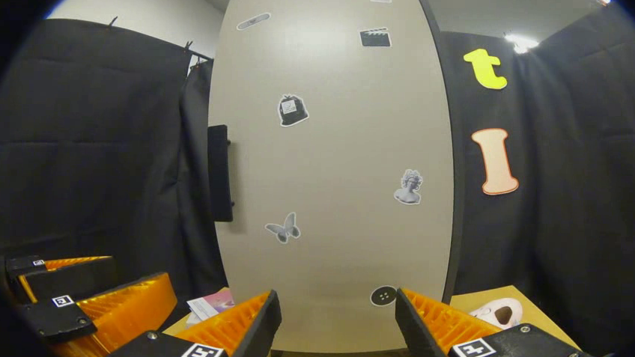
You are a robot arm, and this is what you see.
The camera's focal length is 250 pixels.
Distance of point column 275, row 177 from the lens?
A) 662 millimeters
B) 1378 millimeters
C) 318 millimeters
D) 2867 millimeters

C) 318 millimeters

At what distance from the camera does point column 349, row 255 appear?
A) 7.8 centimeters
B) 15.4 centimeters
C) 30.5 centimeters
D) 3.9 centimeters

C) 30.5 centimeters

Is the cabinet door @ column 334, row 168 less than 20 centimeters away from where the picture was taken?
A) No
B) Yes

A) No

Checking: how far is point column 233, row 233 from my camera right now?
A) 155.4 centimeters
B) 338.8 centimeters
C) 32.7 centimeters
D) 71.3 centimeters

C) 32.7 centimeters

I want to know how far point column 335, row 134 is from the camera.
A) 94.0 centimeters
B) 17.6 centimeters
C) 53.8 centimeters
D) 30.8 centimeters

D) 30.8 centimeters

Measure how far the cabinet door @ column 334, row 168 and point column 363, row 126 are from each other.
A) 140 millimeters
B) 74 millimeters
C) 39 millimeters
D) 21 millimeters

B) 74 millimeters

